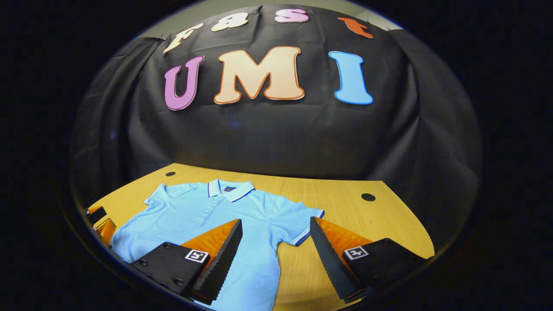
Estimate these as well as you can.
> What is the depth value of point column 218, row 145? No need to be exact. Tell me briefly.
Somewhere near 57 cm.
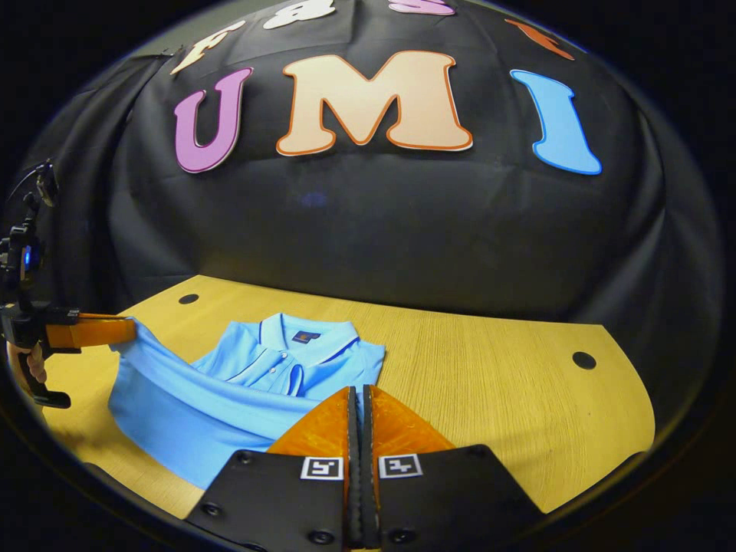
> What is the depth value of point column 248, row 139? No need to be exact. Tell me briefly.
Somewhere near 39 cm.
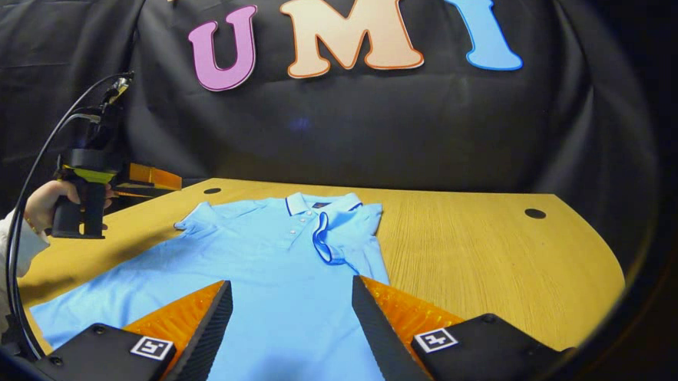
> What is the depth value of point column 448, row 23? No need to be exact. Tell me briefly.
Somewhere near 45 cm.
